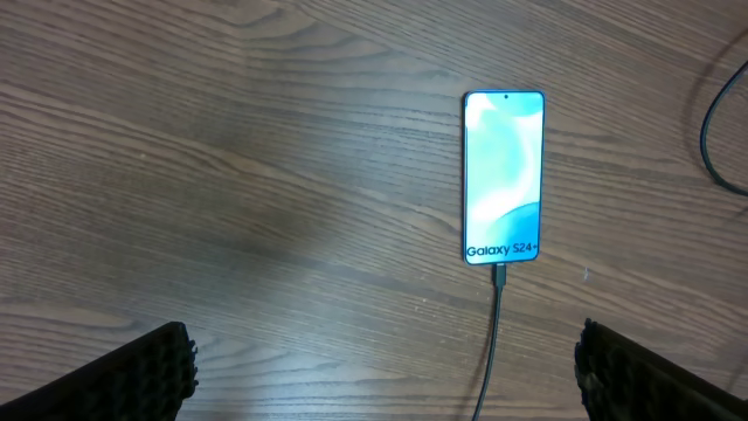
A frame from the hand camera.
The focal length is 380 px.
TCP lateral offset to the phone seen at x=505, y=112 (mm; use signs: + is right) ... 116
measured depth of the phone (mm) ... 335
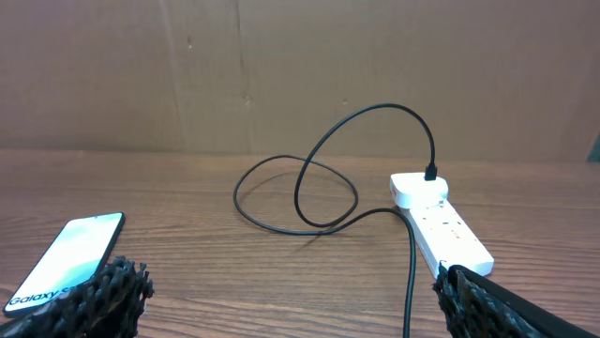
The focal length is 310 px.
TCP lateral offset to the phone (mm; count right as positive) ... -265
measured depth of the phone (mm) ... 360
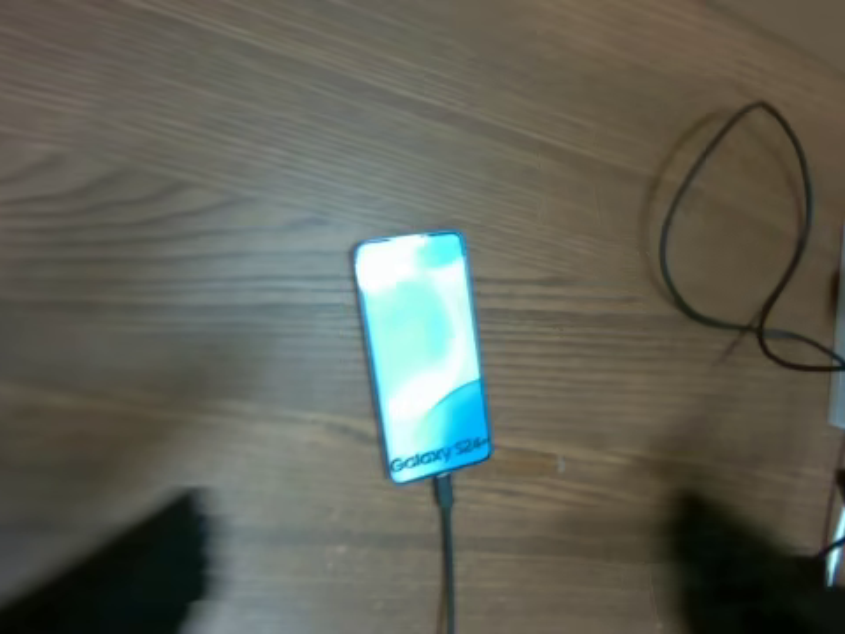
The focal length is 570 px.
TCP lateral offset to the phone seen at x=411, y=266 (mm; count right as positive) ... -9
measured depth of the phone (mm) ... 368
